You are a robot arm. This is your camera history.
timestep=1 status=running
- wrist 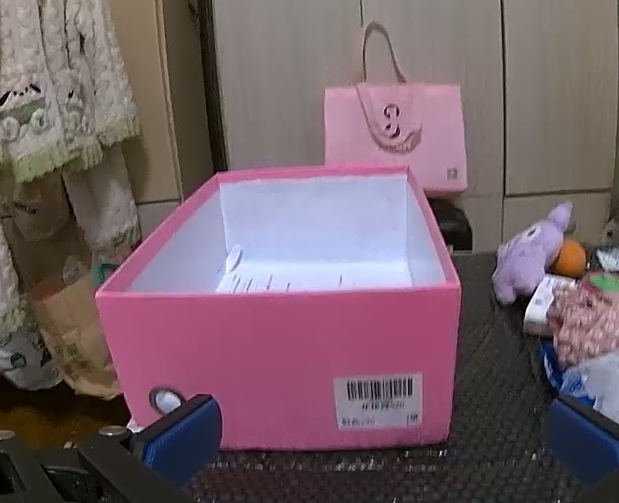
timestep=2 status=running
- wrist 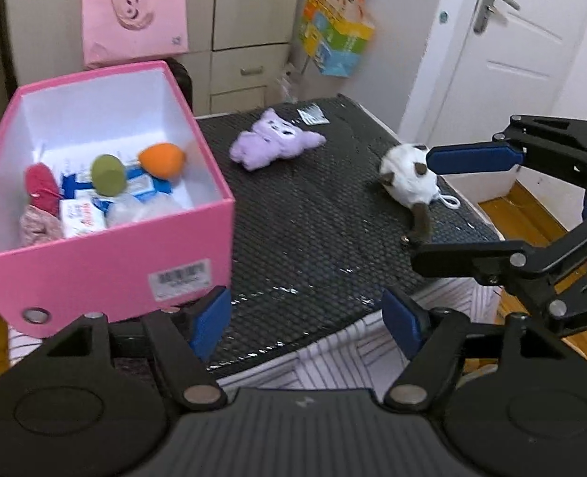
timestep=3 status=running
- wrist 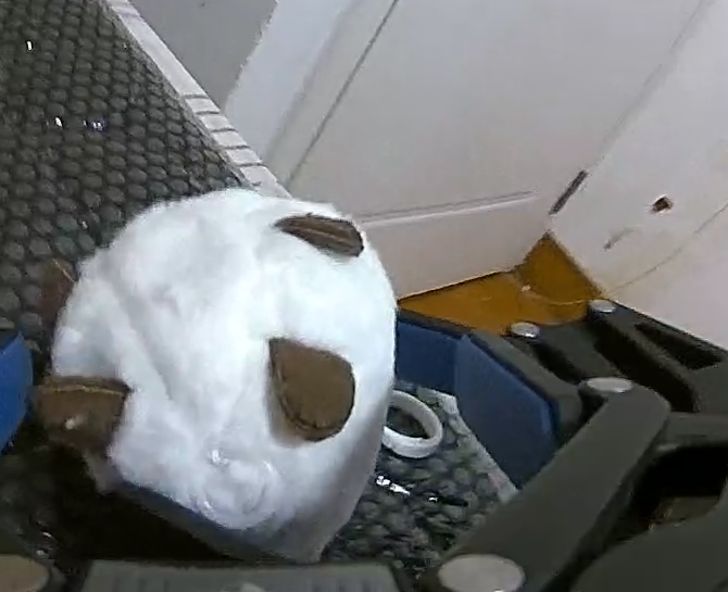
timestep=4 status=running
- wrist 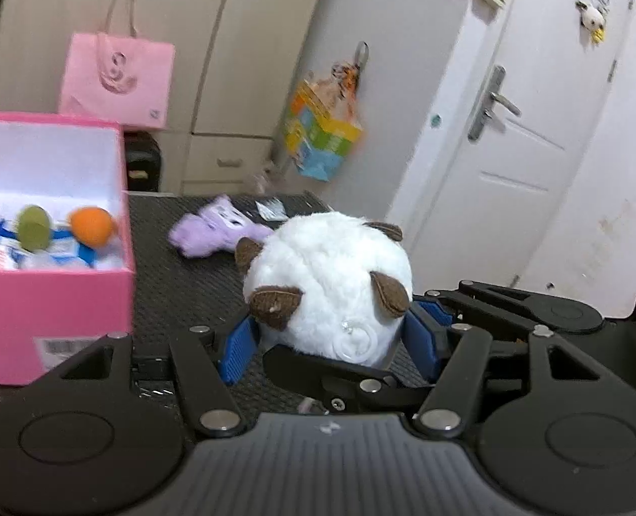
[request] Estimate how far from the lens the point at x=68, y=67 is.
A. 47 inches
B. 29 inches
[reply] B.
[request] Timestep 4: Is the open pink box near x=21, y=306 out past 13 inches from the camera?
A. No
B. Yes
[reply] A.
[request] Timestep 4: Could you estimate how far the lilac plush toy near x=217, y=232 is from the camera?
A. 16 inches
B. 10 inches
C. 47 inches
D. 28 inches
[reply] A.
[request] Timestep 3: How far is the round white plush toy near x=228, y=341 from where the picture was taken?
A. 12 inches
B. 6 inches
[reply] B.
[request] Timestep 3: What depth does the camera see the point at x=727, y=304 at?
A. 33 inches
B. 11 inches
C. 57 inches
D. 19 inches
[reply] C.
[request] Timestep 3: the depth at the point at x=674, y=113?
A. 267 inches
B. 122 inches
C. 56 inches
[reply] C.
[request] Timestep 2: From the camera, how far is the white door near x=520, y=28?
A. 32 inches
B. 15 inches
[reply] A.
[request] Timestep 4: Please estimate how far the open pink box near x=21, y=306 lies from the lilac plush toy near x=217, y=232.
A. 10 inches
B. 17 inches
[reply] A.
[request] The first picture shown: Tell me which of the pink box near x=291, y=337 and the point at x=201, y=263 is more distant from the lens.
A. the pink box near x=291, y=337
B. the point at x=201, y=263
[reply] B.
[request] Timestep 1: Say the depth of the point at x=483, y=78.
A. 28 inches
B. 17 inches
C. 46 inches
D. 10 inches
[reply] C.
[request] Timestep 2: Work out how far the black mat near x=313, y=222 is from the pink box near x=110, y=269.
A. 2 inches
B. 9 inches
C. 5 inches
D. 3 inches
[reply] B.
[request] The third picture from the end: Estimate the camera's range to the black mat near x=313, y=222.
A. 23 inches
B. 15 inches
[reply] B.
